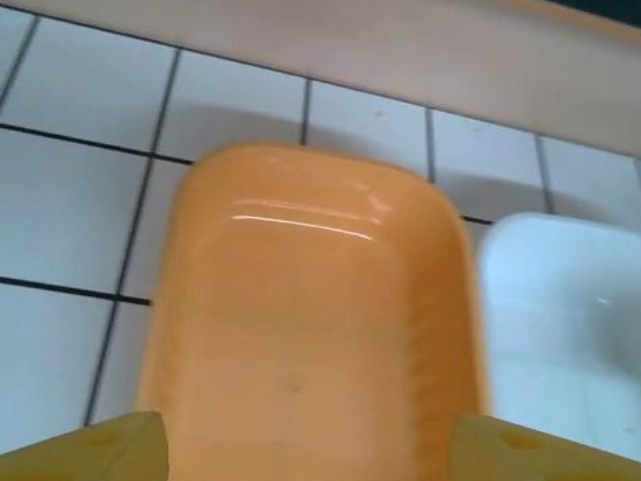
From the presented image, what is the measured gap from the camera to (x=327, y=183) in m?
0.31

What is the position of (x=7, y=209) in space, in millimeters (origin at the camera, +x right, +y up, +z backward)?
(-182, 18, -302)

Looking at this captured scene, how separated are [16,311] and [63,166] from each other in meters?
0.10

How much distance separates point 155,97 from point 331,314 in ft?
0.63

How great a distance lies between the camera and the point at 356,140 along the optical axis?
0.40 m

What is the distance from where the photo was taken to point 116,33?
38.0 centimetres

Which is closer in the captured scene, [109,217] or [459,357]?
[459,357]

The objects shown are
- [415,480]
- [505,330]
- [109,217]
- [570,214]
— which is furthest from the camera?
[570,214]

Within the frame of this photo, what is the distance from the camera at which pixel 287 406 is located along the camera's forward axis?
0.963 ft

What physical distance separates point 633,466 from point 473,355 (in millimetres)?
204

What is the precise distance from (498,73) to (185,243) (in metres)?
0.26

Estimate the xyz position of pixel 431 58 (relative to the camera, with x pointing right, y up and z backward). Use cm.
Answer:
(8.0, 13.2, -39.1)

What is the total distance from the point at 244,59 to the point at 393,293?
0.678 feet

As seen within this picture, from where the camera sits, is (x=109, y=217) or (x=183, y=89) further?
(x=183, y=89)

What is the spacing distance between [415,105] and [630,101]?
16.5 centimetres

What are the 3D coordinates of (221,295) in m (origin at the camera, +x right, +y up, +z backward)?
(-0.058, -0.032, -0.311)

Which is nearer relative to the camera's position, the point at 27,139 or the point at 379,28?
the point at 27,139

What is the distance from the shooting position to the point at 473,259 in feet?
0.96

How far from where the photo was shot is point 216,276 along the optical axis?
31.5 centimetres

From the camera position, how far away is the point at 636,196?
453 mm

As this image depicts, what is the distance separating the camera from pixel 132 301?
11.73 inches

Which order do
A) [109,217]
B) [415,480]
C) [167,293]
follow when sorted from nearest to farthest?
[167,293]
[415,480]
[109,217]

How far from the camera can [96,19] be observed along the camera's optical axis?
372 millimetres
